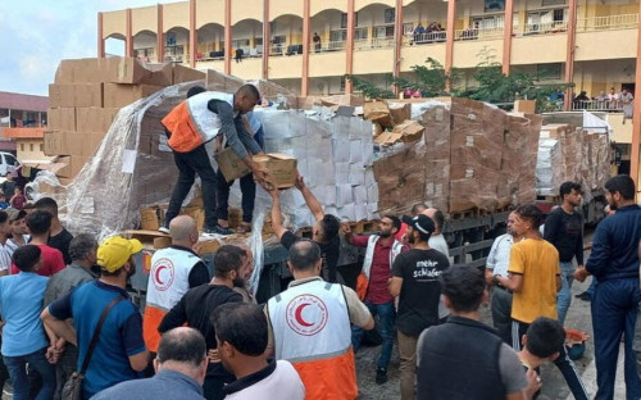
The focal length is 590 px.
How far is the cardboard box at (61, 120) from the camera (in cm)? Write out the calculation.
Edges: (47, 119), (76, 119)
Physical size ≈ 31.7 cm
Apparent size = 76 − 47 = 29 px
Distance from the camera = focal length × physical size ÷ apparent size = 590 × 31.7 ÷ 29 = 644.9 cm
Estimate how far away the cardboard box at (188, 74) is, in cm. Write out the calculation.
Edges: (172, 71), (205, 78)
Physical size ≈ 37.3 cm
Apparent size = √((205 − 172)² + (78 − 71)²) = 34 px
Distance from the camera = focal length × physical size ÷ apparent size = 590 × 37.3 ÷ 34 = 647.3 cm
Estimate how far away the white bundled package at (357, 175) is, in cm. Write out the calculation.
Edges: (357, 162), (357, 185)
Physical size ≈ 24.7 cm
Apparent size = 185 − 162 = 23 px
Distance from the camera = focal length × physical size ÷ apparent size = 590 × 24.7 ÷ 23 = 633.6 cm
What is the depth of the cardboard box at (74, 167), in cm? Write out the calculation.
Edges: (55, 159), (91, 158)
Physical size ≈ 39.0 cm
Apparent size = √((91 − 55)² + (159 − 158)²) = 36 px
Distance from the camera = focal length × physical size ÷ apparent size = 590 × 39.0 ÷ 36 = 639.2 cm
